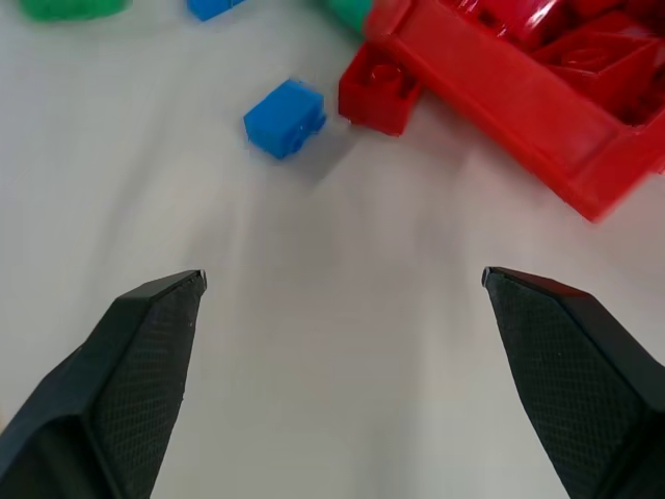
At what distance from the camera does the point at (291, 67) appear? 20.3 centimetres
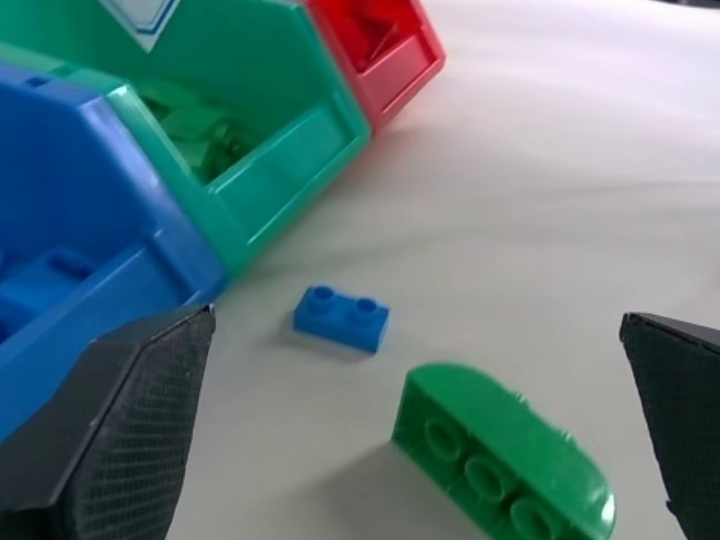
At what distance from the camera does the point at (122, 198) appear? 15.9 centimetres
